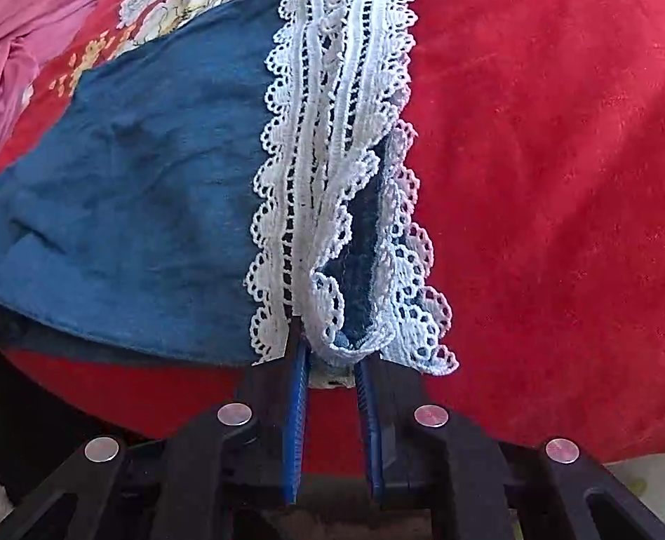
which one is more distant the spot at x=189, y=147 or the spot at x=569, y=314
spot at x=189, y=147

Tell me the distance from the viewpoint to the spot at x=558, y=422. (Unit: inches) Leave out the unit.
4.0

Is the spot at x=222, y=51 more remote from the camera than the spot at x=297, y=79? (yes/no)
yes

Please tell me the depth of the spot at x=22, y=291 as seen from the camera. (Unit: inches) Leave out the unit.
8.1

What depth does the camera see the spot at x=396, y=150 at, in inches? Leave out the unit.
5.0

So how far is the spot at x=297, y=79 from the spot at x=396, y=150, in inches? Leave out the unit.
2.5

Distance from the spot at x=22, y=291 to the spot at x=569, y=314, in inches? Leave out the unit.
10.6

